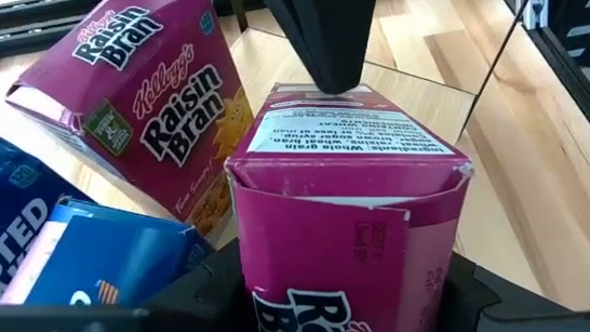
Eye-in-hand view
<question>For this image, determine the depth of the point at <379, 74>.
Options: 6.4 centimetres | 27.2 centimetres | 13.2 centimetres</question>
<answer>27.2 centimetres</answer>
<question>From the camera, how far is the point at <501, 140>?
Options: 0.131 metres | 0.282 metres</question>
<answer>0.282 metres</answer>
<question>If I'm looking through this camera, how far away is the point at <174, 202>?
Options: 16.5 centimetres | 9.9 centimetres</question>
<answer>16.5 centimetres</answer>
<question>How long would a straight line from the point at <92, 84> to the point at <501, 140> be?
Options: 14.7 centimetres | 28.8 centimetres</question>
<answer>28.8 centimetres</answer>
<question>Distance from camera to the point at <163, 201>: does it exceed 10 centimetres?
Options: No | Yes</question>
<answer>Yes</answer>
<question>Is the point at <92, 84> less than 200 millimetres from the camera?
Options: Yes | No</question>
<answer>Yes</answer>
